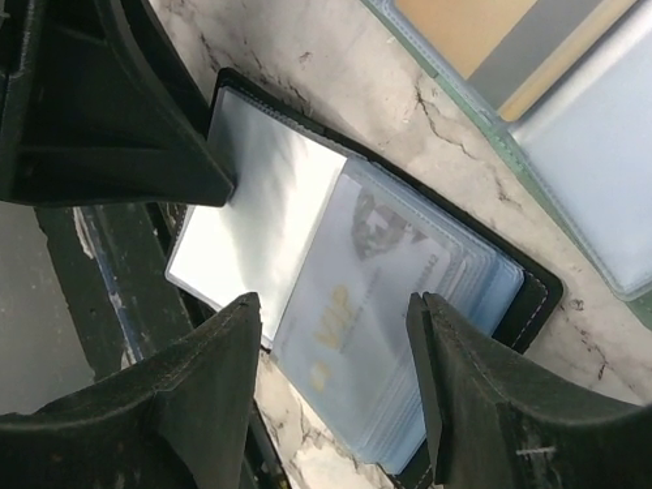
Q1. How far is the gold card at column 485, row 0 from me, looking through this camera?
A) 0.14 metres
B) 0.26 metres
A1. A) 0.14 metres

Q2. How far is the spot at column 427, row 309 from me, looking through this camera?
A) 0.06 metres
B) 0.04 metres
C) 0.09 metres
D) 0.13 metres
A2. D) 0.13 metres

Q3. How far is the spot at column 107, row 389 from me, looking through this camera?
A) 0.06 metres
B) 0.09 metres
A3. B) 0.09 metres

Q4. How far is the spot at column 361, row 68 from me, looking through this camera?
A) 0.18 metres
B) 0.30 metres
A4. A) 0.18 metres

